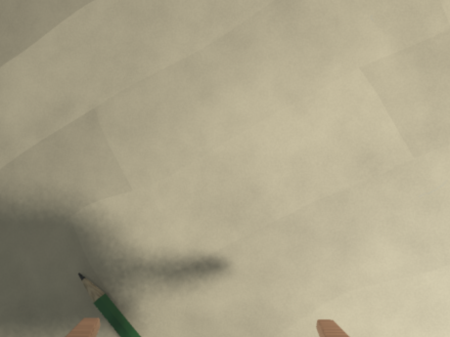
finger alignment to the pencil (millimetres; use signs: + is right and down): [-42, +40]
in-hand camera vertical offset from the gripper axis to pixel x=133, y=235 (millimetres; count down as positive): -4
axial distance tip to the pencil (millimetres): 39
pixel x=133, y=235 lateral offset from jaws (millimetres; use signs: + is right): -42
